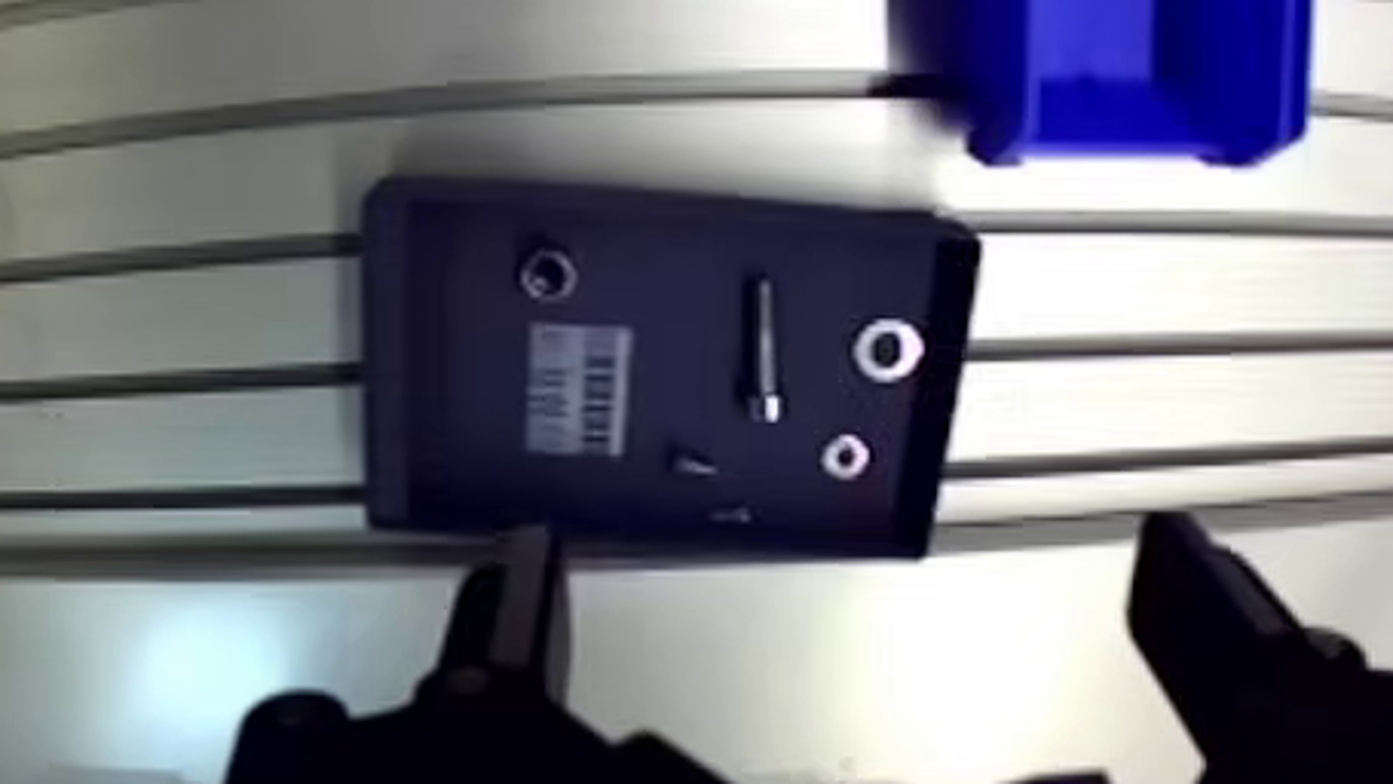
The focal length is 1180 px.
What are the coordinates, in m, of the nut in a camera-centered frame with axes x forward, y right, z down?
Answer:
[0.408, -0.034, -0.049]
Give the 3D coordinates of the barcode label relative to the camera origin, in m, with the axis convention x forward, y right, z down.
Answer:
[0.428, -0.024, -0.009]
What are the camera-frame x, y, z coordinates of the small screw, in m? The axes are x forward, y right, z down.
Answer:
[0.436, 0.016, 0.018]
